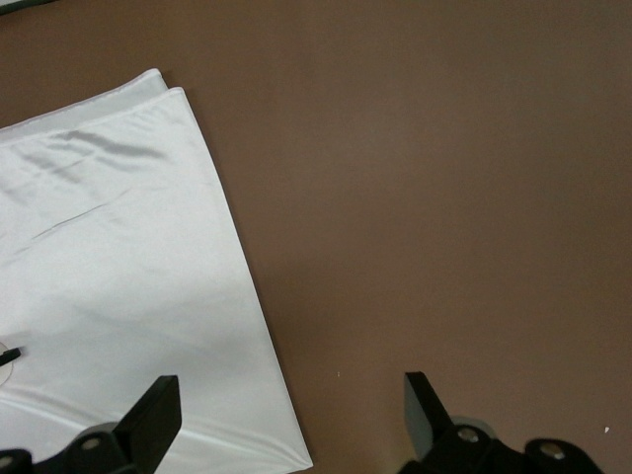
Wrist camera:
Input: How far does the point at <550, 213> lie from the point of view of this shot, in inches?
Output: 25.1
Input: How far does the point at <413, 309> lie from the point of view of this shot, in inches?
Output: 25.7
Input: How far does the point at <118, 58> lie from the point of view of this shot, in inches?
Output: 23.5
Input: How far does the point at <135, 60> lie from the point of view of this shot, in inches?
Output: 23.5
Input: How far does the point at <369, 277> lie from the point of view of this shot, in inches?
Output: 25.4
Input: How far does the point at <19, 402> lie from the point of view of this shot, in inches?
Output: 25.5
